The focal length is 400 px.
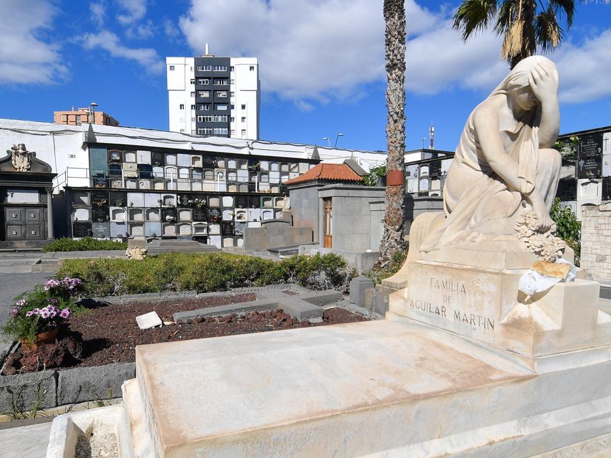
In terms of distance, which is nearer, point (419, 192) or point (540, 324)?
point (540, 324)

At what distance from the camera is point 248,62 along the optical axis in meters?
53.5

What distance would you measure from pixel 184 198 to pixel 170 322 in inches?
723

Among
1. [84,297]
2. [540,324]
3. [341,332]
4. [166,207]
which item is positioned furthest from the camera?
[166,207]

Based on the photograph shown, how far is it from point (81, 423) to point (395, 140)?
8422mm

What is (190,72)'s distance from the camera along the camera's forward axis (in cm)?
5328

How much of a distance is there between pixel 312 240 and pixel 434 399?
1504 centimetres

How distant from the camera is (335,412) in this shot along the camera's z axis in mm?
1832

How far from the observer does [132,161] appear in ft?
76.1

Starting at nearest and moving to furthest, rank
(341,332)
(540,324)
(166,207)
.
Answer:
(540,324), (341,332), (166,207)

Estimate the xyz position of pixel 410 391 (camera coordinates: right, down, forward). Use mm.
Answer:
(533, 826, 2063)

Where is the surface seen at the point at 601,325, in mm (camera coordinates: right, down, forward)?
(1926, 627, 2670)

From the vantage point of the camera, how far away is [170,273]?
851 cm

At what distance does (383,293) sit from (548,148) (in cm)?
378

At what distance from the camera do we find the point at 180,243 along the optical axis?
16869mm

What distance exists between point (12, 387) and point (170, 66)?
188ft

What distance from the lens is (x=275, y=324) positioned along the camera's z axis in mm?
5881

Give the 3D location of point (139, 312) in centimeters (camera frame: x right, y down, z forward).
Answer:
(-288, 145, 691)

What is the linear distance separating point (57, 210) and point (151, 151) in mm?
6114

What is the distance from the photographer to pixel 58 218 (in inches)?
873

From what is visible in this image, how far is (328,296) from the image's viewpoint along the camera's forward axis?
760 centimetres

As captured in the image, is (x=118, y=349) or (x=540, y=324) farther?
(x=118, y=349)

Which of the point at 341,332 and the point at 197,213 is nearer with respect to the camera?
the point at 341,332
